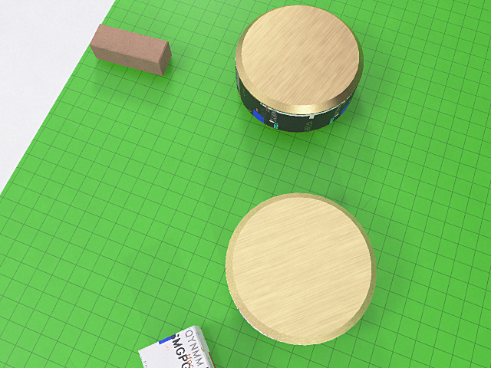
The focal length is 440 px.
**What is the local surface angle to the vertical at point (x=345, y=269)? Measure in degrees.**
90

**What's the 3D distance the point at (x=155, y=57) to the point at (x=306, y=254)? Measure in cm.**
17.2

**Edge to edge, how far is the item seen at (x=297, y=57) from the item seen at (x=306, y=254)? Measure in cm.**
5.2

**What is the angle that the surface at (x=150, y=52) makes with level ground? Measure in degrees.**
0

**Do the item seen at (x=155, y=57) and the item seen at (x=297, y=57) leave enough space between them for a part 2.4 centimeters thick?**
Yes.

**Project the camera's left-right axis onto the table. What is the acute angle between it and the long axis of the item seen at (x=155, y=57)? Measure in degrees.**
17

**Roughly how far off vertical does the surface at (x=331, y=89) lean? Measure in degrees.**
90

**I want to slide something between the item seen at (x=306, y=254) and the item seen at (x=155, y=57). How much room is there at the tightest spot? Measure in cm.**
12.6

